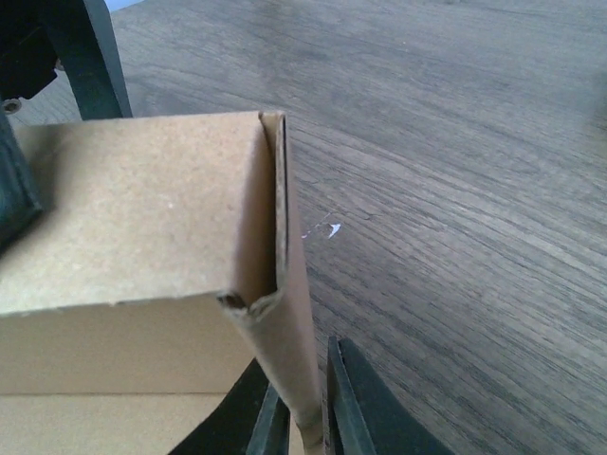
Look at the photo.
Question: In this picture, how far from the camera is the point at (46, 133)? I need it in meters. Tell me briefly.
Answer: 0.062 metres or so.

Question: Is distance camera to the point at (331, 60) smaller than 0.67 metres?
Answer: Yes

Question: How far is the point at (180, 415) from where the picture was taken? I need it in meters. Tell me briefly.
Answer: About 0.148 metres from the camera.

